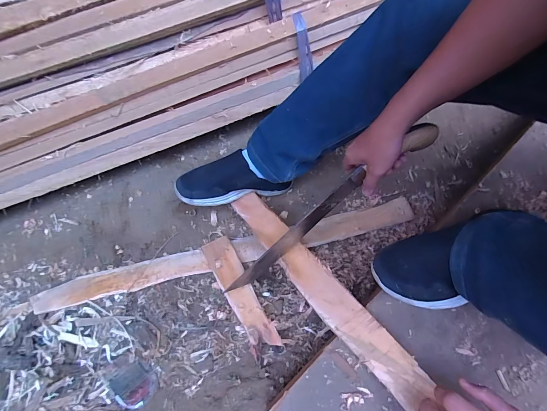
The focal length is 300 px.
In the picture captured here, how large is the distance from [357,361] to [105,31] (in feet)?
2.115

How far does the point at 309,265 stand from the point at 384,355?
17.7cm

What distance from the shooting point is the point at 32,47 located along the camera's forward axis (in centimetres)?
48.3

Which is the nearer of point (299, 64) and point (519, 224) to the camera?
point (519, 224)

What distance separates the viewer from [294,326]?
0.625 metres

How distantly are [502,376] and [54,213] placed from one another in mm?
857

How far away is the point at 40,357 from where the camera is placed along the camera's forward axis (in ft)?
1.862

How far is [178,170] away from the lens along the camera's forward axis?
691 mm

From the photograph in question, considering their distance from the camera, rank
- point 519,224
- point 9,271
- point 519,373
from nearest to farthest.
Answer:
point 519,224
point 519,373
point 9,271

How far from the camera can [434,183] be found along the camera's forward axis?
2.510 feet

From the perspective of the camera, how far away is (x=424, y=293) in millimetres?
448

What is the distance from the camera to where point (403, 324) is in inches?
18.30

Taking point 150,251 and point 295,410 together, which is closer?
point 295,410

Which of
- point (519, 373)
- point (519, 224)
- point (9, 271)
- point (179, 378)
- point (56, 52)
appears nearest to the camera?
point (519, 224)

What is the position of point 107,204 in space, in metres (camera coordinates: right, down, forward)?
(-0.368, -0.003, 0.667)

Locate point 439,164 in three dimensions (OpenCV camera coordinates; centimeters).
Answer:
(42.5, -10.4, 77.2)

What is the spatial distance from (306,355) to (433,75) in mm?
519

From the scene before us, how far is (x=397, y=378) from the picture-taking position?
39.4 cm

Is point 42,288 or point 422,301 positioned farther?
point 42,288

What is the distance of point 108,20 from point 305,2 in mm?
350

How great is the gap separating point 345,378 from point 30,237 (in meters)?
0.680

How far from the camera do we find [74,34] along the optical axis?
1.599 feet

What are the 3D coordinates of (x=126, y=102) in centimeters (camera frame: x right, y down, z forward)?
(-26.5, -18.4, 54.1)
